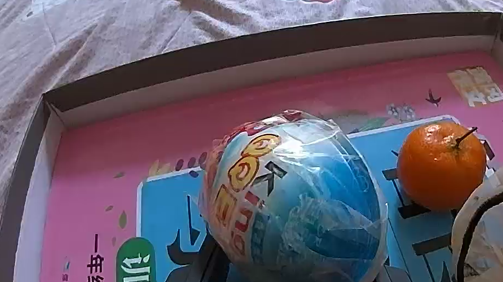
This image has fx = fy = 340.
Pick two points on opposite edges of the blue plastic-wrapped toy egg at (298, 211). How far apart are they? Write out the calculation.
Real size: about 4.4 cm
Endpoints: (231, 260), (365, 163)
Size in pixels = sqrt((365 - 231)^2 + (260 - 163)^2) = 165 px
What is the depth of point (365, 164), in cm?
8.9
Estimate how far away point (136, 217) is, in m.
0.14
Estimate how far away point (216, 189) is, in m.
0.09
